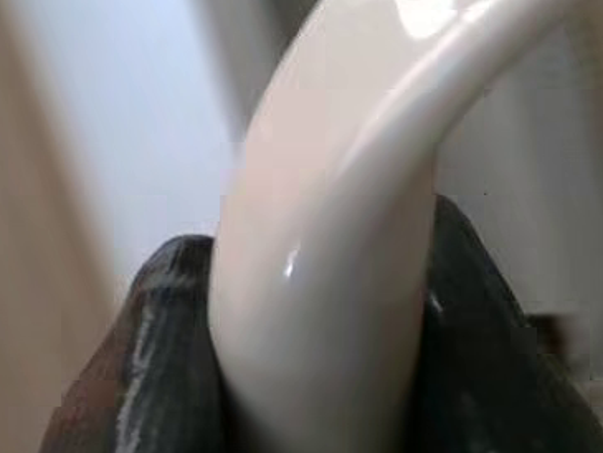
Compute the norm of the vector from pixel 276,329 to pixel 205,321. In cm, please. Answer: Somewhere around 1.0 centimetres.
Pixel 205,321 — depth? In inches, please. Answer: It's about 2.6 inches away.
